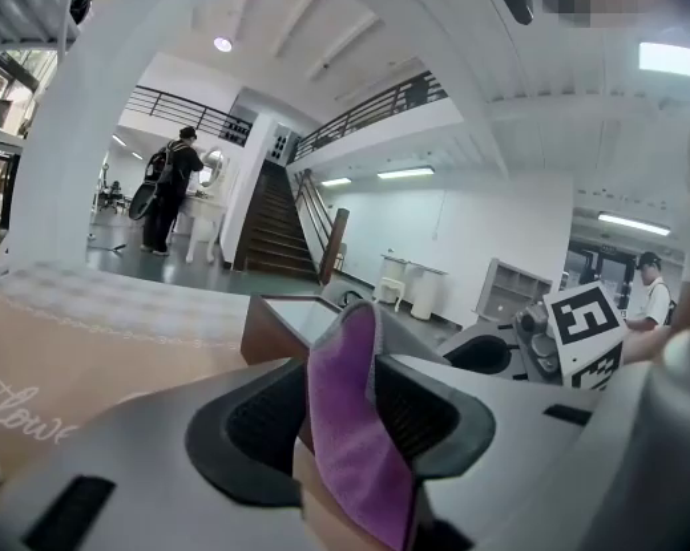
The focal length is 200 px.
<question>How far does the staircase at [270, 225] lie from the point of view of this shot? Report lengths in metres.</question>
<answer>around 3.56 m</answer>
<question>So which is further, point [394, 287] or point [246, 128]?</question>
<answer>point [246, 128]</answer>
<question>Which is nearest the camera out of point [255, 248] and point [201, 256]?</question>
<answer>point [201, 256]</answer>
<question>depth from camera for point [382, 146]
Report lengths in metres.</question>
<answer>around 2.78 m</answer>
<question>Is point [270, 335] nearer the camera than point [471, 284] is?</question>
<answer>yes</answer>
